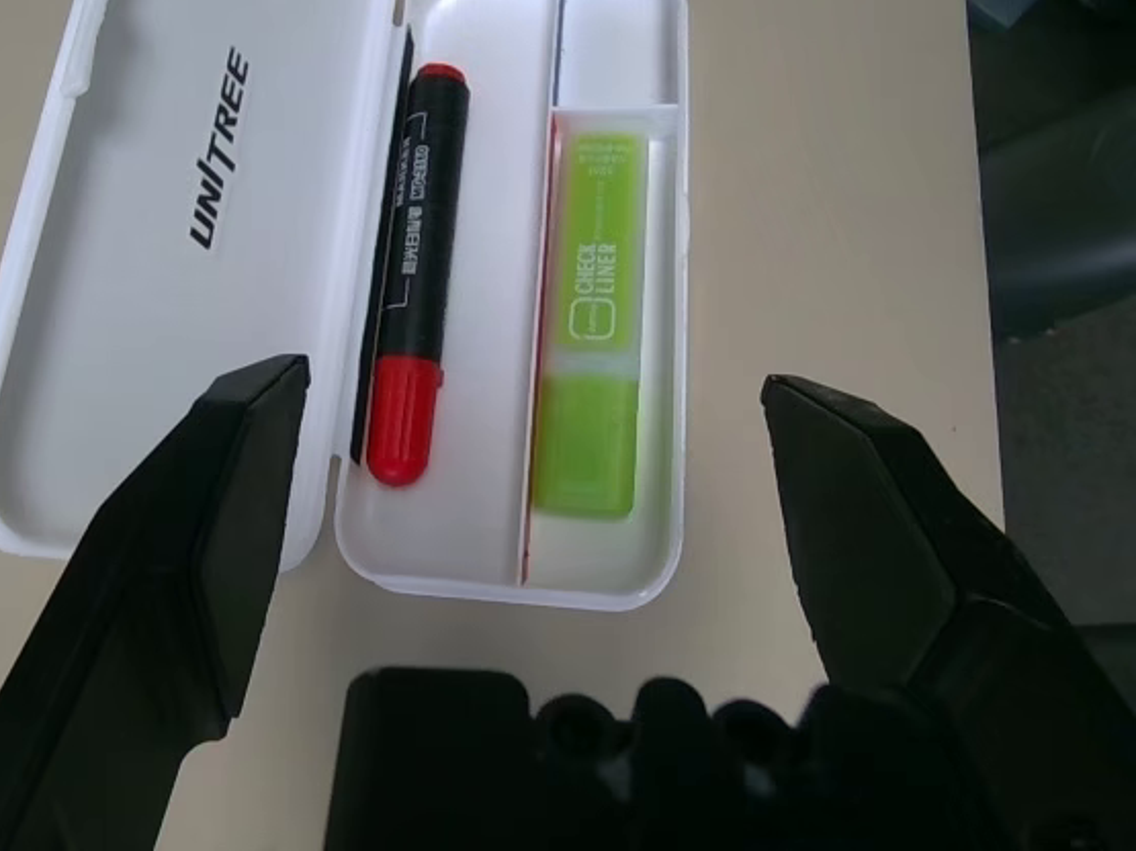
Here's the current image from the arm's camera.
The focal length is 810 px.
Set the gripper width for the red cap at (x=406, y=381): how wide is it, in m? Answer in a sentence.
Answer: Width-wise, the red cap at (x=406, y=381) comes in at 0.016 metres.
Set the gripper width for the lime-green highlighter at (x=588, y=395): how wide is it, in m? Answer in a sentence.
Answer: Width-wise, the lime-green highlighter at (x=588, y=395) comes in at 0.024 metres.
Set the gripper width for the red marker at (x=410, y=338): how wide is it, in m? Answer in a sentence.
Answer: Width-wise, the red marker at (x=410, y=338) comes in at 0.017 metres.
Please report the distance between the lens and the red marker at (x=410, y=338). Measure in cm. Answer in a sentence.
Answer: The z-distance from the camera to the red marker at (x=410, y=338) is 21.3 centimetres.
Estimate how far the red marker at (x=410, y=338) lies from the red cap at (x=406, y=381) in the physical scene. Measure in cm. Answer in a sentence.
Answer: The distance from the red cap at (x=406, y=381) to the red marker at (x=410, y=338) is 1.2 centimetres.
